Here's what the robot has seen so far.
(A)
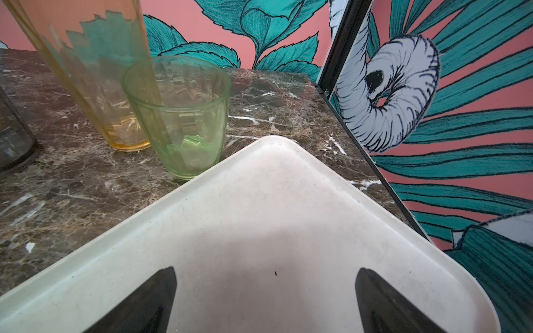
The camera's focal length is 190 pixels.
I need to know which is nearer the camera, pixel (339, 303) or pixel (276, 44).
pixel (339, 303)
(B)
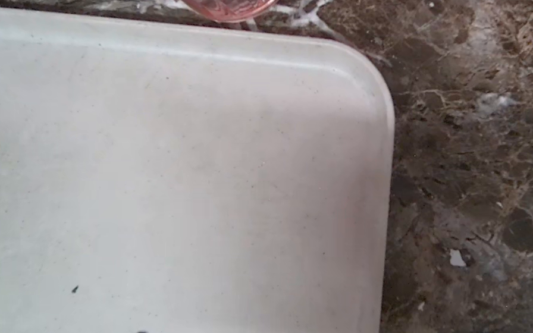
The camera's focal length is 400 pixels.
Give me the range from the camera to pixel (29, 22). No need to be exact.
0.21 m
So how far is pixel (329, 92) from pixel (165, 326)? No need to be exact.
0.12 m
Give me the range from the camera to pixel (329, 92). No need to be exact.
0.18 m
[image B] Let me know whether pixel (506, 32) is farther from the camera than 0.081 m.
yes
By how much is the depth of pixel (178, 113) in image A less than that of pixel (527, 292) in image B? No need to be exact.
0.02 m
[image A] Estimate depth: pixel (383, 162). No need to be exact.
0.34 m
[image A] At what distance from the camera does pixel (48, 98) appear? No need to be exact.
0.25 m
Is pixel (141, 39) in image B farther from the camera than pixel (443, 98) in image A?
no
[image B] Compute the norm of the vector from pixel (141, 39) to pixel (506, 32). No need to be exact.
0.18 m
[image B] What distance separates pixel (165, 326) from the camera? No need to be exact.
0.18 m
